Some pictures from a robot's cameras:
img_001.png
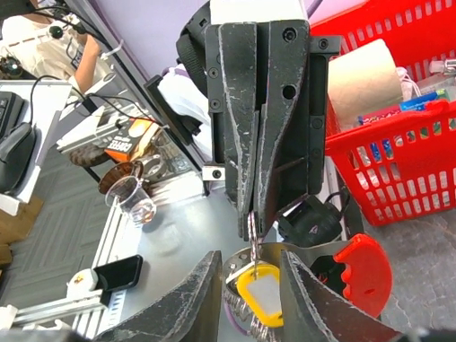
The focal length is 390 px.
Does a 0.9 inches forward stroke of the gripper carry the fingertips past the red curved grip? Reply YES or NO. YES.
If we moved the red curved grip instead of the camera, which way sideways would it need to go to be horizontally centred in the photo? Left.
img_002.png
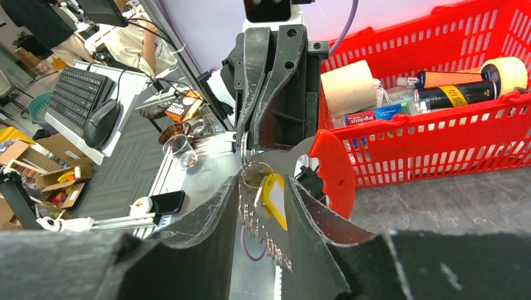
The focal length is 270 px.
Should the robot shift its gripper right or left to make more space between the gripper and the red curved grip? Left.
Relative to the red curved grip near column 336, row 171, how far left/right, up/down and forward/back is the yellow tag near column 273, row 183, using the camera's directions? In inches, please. Left by 2.2 inches / down by 0.1 inches / back by 2.3 inches.
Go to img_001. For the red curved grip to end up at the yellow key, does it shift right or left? Left.
